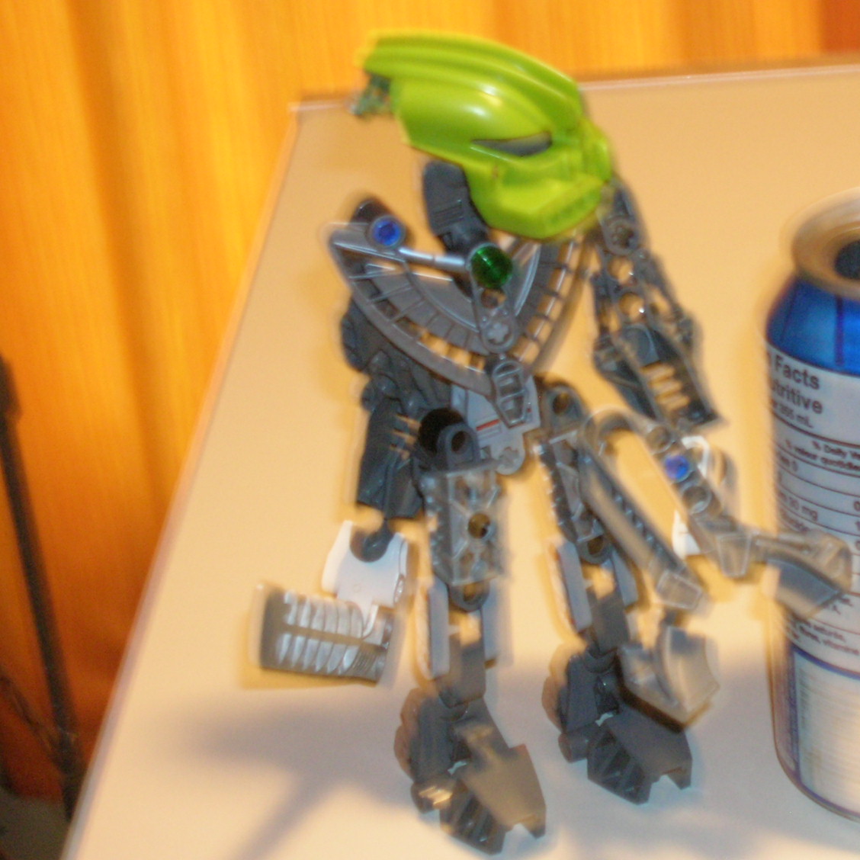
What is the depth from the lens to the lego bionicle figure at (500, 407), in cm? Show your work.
Edges: (490, 41), (490, 851)
Actual size across the line of sight ~ 15.9 cm
Size in the image = 851 - 41 = 810 px
Focal length ~ 2600 px
Distance from the camera = focal length * actual size / size in the image = 2600 * 15.9 / 810 = 51.0 cm
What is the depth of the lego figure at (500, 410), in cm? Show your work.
Edges: (490, 41), (490, 852)
Actual size across the line of sight ~ 15.9 cm
Size in the image = 852 - 41 = 811 px
Distance from the camera = focal length * actual size / size in the image = 2600 * 15.9 / 811 = 51.0 cm
